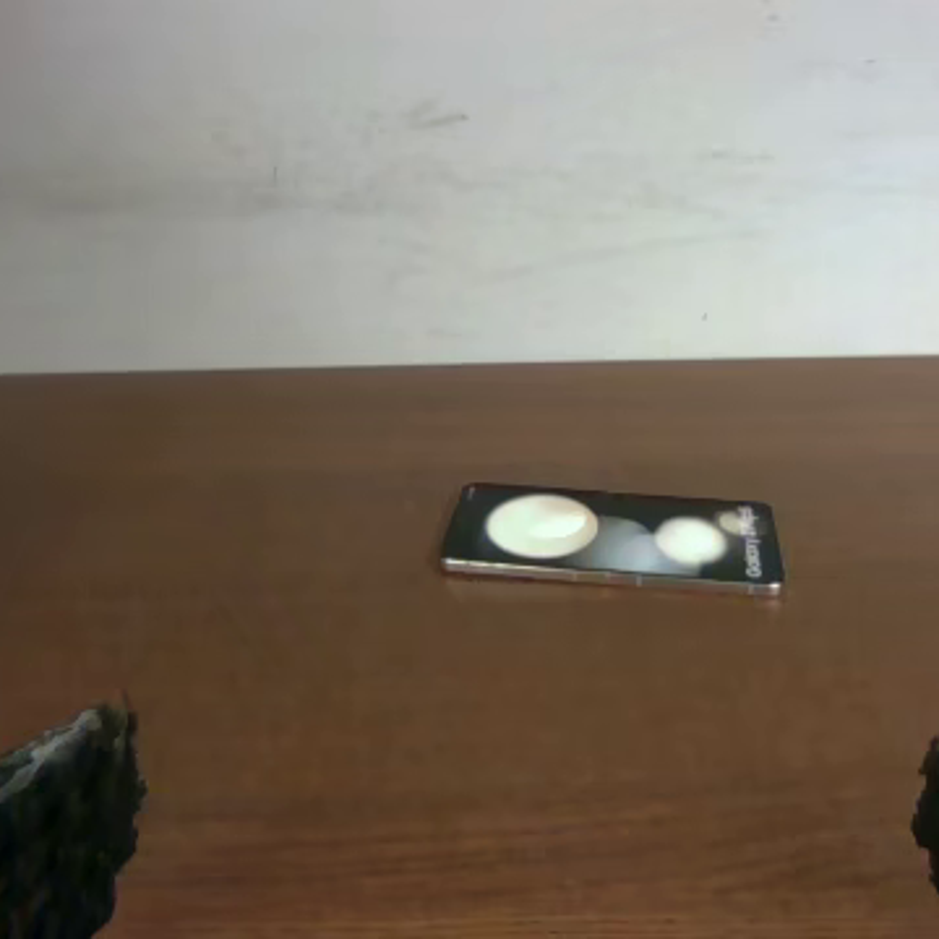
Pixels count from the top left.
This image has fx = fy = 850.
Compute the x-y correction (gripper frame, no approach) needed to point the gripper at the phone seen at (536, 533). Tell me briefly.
You'd move 6 mm to the left and 150 mm down.
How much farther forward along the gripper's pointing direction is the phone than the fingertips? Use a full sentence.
Along the tool axis, the phone sits beyond the tool tip by 309 mm.
